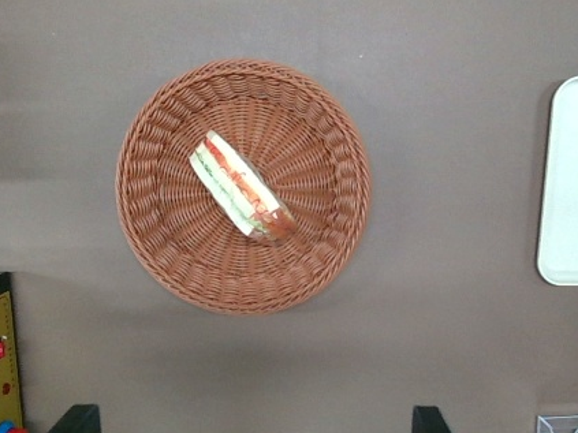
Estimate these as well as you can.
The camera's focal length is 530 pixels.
For a 600 mm opening, is the basket at (310,156) narrow enough?
yep
Which one is farther, camera-wise: the basket at (310,156) or the sandwich at (239,183)?
the basket
